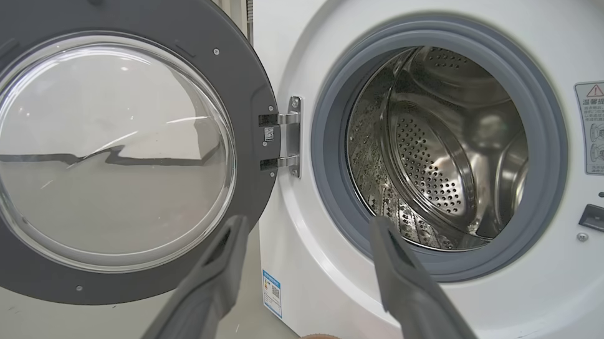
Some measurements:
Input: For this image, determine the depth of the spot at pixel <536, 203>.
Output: It's roughly 0.318 meters from the lens.
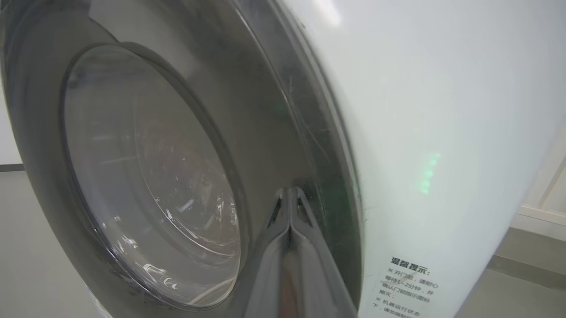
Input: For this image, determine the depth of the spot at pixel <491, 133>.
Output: It's roughly 0.113 meters from the lens.
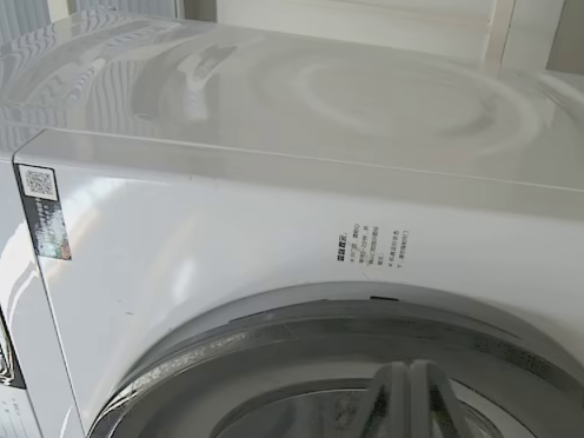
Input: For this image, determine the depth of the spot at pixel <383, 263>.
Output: It's roughly 0.418 meters from the lens.
